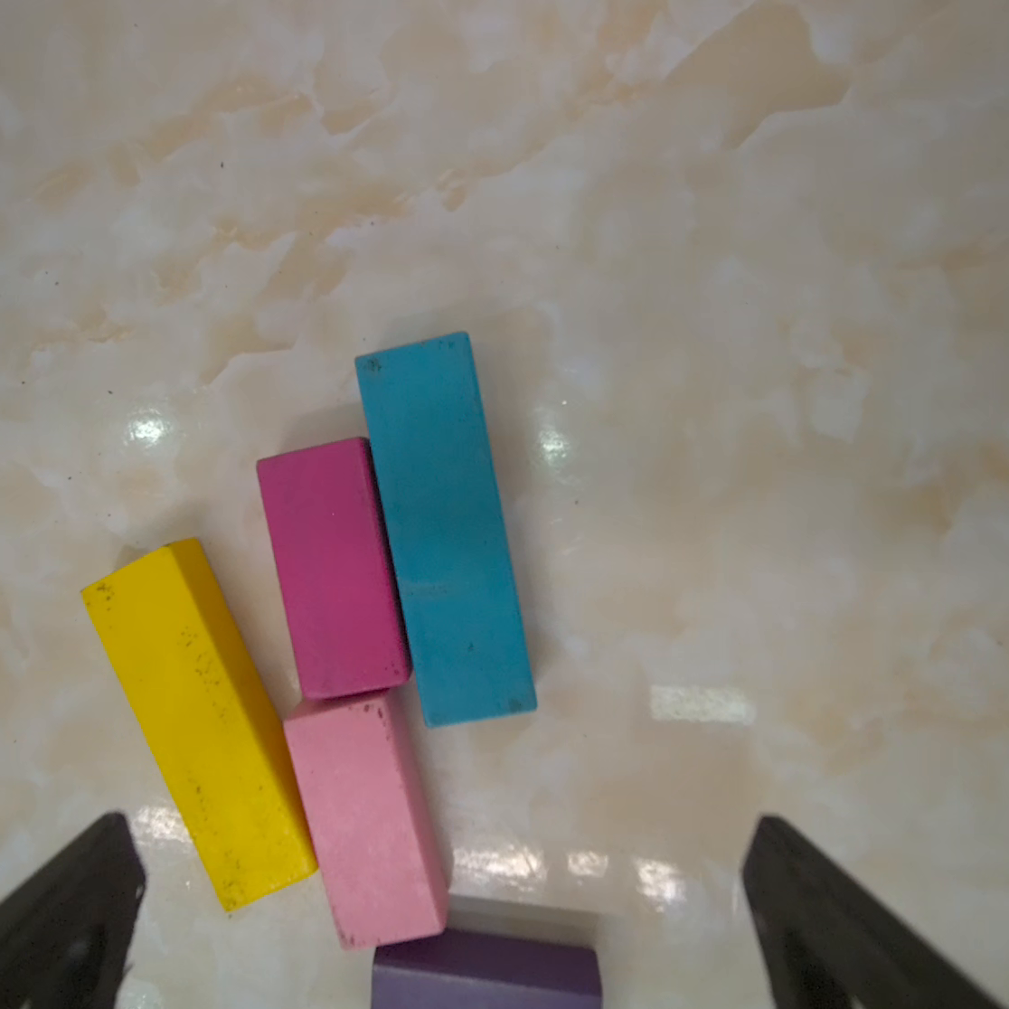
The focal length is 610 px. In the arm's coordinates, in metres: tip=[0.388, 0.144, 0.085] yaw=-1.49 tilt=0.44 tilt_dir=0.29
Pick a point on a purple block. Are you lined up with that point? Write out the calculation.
Purple block: at (483, 1004)
Spot straight below the gripper: (477, 726)
Gap right in the image ≈ 0.002 m
Gap up in the image ≈ -0.068 m
Image right, in the arm's axes = (cos(yaw), sin(yaw)) = (cos(-1.49), sin(-1.49)) = (0.081, -0.997)
Image up, in the arm's axes = (-sin(yaw), cos(yaw)) = (0.997, 0.081)
Move = gap right × image right + gap up × image up = 0.002 × (0.081, -0.997) + (-0.068) × (0.997, 0.081) = (-0.068, -0.008) m
New position = tip + move = (0.388, 0.144) + (-0.068, -0.008) = (0.320, 0.136) m
Distance to move = √((-0.068)² + (-0.008)²) = 0.068 m
Lined up (within 0.02 m)? 0.068 ≥ 0.02, so no
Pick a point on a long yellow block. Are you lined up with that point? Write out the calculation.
Long yellow block: at (202, 718)
Spot straight below the gripper: (477, 726)
Gap right in the image ≈ -0.073 m
Gap up in the image ≈ -0.001 m
Image right, in the arm's axes = (cos(yaw), sin(yaw)) = (cos(-1.49), sin(-1.49)) = (0.081, -0.997)
Image up, in the arm's axes = (-sin(yaw), cos(yaw)) = (0.997, 0.081)
Move = gap right × image right + gap up × image up = -0.073 × (0.081, -0.997) + (-0.001) × (0.997, 0.081) = (-0.007, 0.073) m
New position = tip + move = (0.388, 0.144) + (-0.007, 0.073) = (0.381, 0.217) m
Distance to move = √((-0.007)² + 0.073²) = 0.073 m
Lined up (within 0.02 m)? 0.073 ≥ 0.02, so no
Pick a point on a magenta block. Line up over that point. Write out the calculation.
Magenta block: at (331, 566)
Spot straight below the gripper: (477, 726)
Gap right in the image ≈ -0.037 m
Gap up in the image ≈ 0.037 m
Image right, in the arm's axes = (cos(yaw), sin(yaw)) = (cos(-1.49), sin(-1.49)) = (0.081, -0.997)
Image up, in the arm's axes = (-sin(yaw), cos(yaw)) = (0.997, 0.081)
Move = gap right × image right + gap up × image up = -0.037 × (0.081, -0.997) + 0.037 × (0.997, 0.081) = (0.034, 0.040) m
New position = tip + move = (0.388, 0.144) + (0.034, 0.040) = (0.422, 0.184) m
Distance to move = √(0.034² + 0.040²) = 0.052 m
Lined up to begin with (within 0.02 m)? 0.052 ≥ 0.02, so no
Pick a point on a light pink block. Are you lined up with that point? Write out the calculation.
Light pink block: at (364, 822)
Spot straight below the gripper: (477, 726)
Gap right in the image ≈ -0.029 m
Gap up in the image ≈ -0.025 m
Image right, in the arm's axes = (cos(yaw), sin(yaw)) = (cos(-1.49), sin(-1.49)) = (0.081, -0.997)
Image up, in the arm's axes = (-sin(yaw), cos(yaw)) = (0.997, 0.081)
Move = gap right × image right + gap up × image up = -0.029 × (0.081, -0.997) + (-0.025) × (0.997, 0.081) = (-0.027, 0.027) m
New position = tip + move = (0.388, 0.144) + (-0.027, 0.027) = (0.361, 0.171) m
Distance to move = √((-0.027)² + 0.027²) = 0.038 m
Lined up (within 0.02 m)? 0.038 ≥ 0.02, so no
